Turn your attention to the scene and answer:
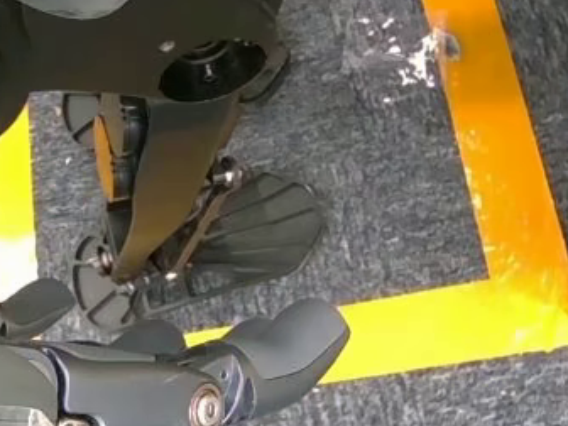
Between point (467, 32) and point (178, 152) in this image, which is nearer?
point (178, 152)

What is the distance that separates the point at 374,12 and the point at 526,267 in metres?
0.29

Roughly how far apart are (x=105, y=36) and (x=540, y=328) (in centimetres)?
49.8

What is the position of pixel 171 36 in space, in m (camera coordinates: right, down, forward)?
(-0.044, -0.070, 0.280)

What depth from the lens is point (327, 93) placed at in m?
0.74

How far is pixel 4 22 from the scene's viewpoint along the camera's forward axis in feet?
0.57

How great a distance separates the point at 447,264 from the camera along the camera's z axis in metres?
0.68

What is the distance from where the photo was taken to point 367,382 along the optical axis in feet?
2.18

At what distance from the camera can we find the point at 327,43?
2.486 ft

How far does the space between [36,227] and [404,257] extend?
39.3 centimetres

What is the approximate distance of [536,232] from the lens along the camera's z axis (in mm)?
671

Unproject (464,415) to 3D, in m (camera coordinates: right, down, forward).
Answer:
(0.141, 0.163, 0.643)

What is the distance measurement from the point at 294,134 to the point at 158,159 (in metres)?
0.34

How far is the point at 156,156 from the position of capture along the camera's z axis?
401mm

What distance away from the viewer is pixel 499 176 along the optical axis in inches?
27.09

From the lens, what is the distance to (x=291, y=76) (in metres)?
0.75

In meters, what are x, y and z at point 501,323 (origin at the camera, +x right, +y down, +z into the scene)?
(0.175, 0.090, 0.657)

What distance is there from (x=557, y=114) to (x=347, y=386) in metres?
0.30

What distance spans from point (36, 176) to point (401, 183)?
399mm

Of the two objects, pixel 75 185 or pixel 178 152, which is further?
pixel 75 185
